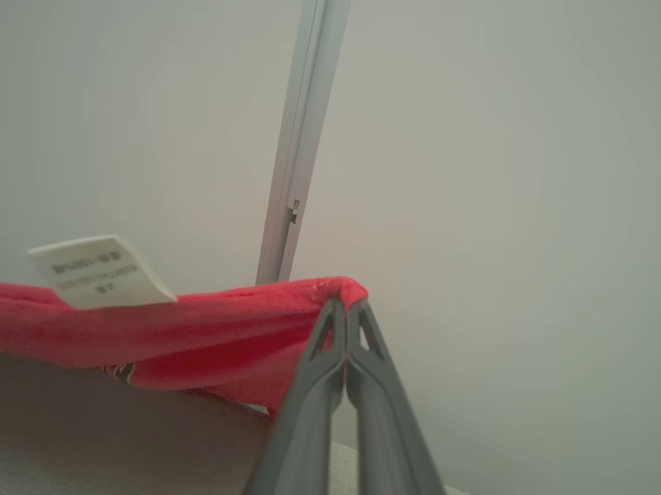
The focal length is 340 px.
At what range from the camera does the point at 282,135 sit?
494mm

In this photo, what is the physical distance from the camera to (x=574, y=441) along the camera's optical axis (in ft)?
1.362

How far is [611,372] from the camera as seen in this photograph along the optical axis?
0.388 metres

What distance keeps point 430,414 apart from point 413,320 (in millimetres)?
151

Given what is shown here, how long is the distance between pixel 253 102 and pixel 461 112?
0.923ft

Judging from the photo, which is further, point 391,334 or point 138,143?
point 138,143

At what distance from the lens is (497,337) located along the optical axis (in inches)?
16.88

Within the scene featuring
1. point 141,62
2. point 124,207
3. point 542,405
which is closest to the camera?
point 542,405

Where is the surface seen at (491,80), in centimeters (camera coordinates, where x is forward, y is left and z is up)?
(38.5, -18.0, 18.7)

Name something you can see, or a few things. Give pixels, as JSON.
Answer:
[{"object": "small white label", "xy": [99, 271]}]

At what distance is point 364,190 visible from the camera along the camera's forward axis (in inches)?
17.94

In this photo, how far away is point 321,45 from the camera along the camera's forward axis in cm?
45.5

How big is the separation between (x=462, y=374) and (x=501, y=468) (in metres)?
0.159

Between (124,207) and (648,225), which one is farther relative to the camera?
(124,207)

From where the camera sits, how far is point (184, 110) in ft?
1.732

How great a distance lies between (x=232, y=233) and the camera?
1.792ft

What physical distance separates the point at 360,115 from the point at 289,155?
0.116 metres

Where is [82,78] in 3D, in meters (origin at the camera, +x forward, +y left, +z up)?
(0.570, 0.403, 0.274)
